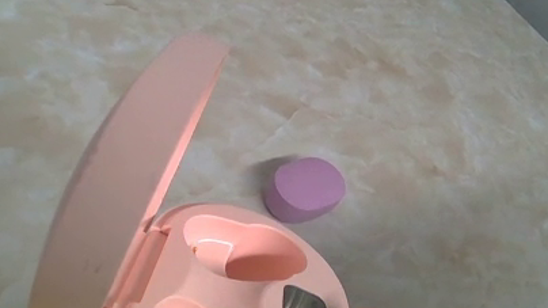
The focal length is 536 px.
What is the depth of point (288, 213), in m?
0.367
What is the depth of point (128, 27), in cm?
45.0
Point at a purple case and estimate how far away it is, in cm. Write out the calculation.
Pixel: (305, 189)
Edge pixels: (262, 190), (345, 190)
Size in the image = 345 - 262 = 83 px
Actual size ≈ 6.1 cm
Distance = focal length × actual size / size in the image = 536 × 6.1 / 83 = 39.4 cm
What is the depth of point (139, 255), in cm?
8.9
